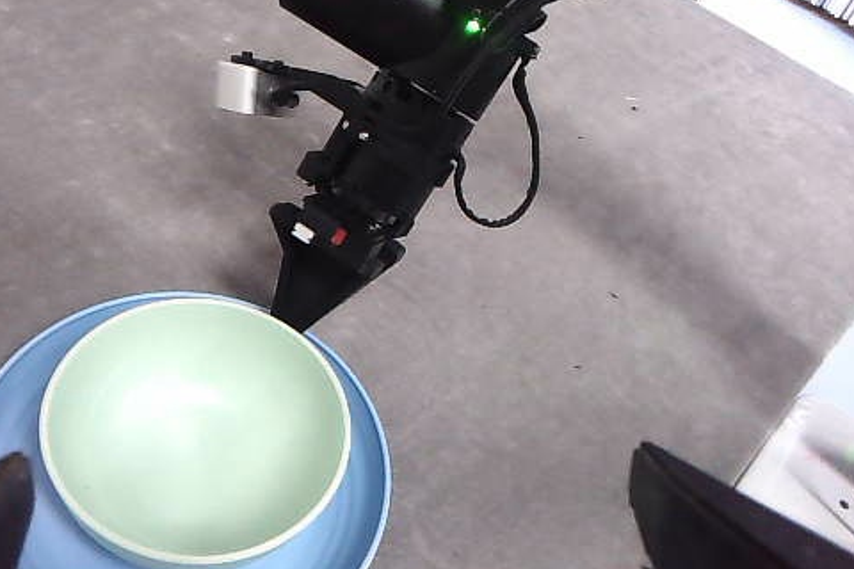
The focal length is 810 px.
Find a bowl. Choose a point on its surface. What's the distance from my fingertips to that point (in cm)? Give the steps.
Where the fingertips would meet: pixel (342, 471), depth ≈ 12.3 cm
Bowl: pixel (193, 425), depth ≈ 39.3 cm
Forward = object depth − fingertip depth = 39.3 − 12.3 = 27.0 cm
Right of the fingertips ≈ -7.0 cm
Down from the fingertips ≈ 4.3 cm
Straight-line distance = √(forward² + right² + down²) = √(27.0² + (-7.0)² + 4.3²) = 28.2 cm
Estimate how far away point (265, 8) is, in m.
0.730
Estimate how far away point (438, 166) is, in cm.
40.6
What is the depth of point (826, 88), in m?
0.858
